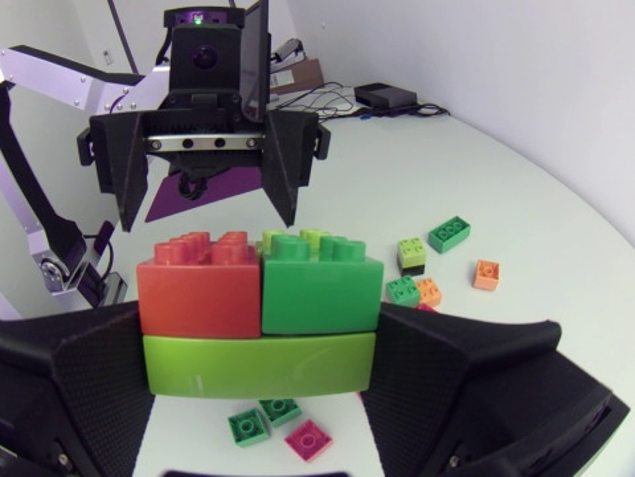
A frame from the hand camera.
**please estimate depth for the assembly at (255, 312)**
0.079 m

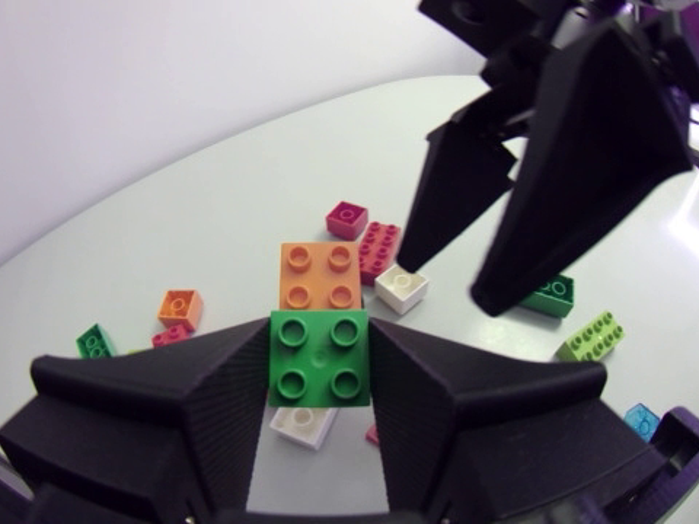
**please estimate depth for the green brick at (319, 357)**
0.101 m

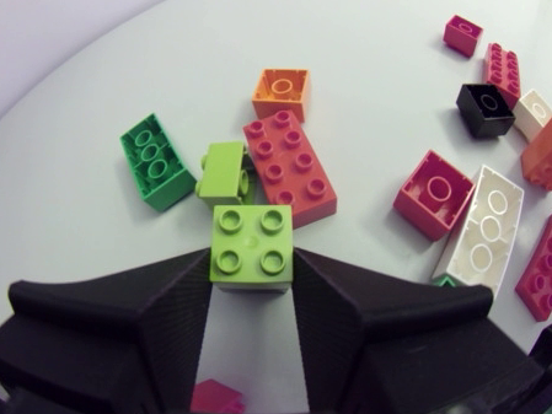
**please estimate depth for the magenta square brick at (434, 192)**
0.126 m

